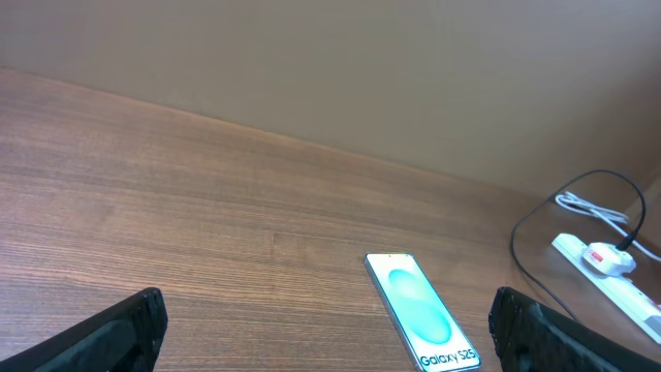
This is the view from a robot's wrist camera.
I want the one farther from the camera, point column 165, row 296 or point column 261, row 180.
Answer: Point column 261, row 180
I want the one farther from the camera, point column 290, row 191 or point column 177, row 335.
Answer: Point column 290, row 191
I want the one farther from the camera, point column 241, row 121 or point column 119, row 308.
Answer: Point column 241, row 121
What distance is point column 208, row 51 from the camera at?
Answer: 0.519 m
